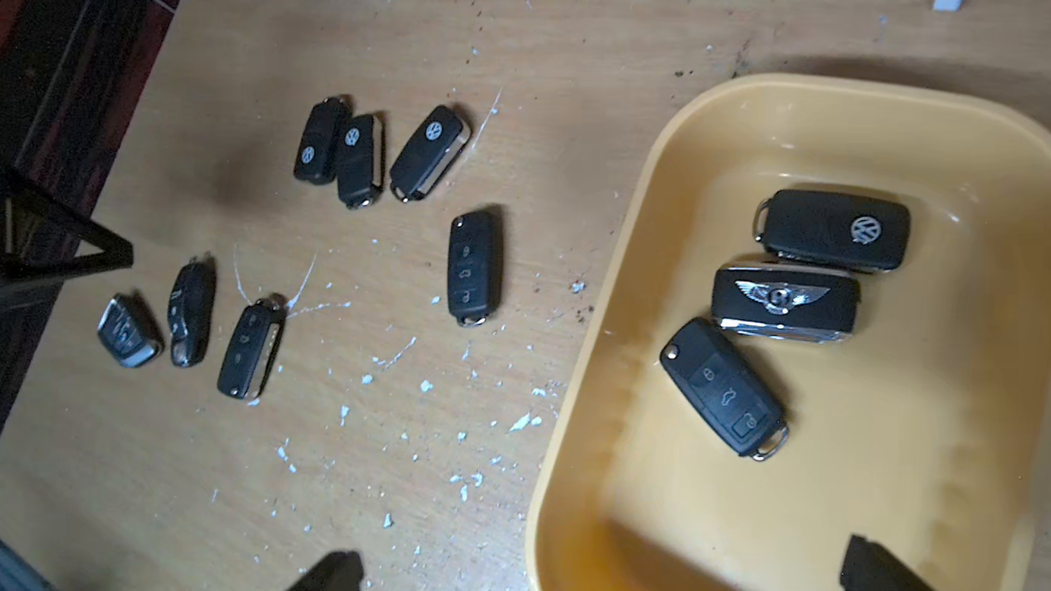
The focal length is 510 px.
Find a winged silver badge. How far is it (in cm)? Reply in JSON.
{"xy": [781, 296], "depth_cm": 24.5}
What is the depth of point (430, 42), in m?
0.407
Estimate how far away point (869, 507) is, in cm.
23.1
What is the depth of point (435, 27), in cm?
40.8
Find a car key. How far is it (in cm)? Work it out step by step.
Pixel: (705, 366)
Endpoints: (699, 413), (752, 371)
Span in pixels = sqrt((752 - 699)^2 + (413 - 371)^2) = 68 px
Real span ≈ 3.2 cm
Depth = focal length * real span / span in pixels = 510 * 3.2 / 68 = 24.0 cm
